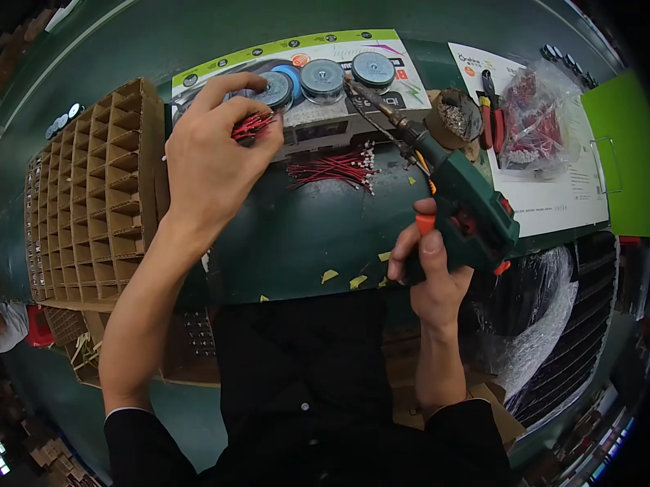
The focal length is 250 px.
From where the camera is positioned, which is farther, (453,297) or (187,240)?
(453,297)

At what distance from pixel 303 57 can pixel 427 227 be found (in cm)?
22.2

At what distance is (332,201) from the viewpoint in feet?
1.101

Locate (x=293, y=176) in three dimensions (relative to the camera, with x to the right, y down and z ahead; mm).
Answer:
(-42, -91, 326)

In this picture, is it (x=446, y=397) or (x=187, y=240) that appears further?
(x=446, y=397)

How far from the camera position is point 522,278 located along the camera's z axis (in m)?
0.568

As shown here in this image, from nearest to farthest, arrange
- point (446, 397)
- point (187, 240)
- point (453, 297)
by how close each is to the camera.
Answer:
point (187, 240) → point (453, 297) → point (446, 397)

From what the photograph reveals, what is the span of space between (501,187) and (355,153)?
0.849 ft

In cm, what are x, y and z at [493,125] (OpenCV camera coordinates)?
(30.4, -20.3, 32.6)

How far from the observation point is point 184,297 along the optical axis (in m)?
1.022

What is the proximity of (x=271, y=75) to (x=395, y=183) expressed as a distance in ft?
0.714

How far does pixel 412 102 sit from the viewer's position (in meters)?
0.224

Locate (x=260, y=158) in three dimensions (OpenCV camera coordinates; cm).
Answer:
(-5.2, -7.1, 19.2)

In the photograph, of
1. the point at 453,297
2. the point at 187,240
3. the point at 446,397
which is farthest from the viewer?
the point at 446,397

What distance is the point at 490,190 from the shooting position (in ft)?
0.483

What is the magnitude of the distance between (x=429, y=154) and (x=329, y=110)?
11.5cm

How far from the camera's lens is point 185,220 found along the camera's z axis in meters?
0.171

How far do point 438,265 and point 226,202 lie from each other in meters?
0.178

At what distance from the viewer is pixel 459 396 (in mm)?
302

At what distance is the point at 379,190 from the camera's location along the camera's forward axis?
0.335m

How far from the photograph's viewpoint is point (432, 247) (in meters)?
0.184

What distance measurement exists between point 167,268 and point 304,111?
0.197 meters
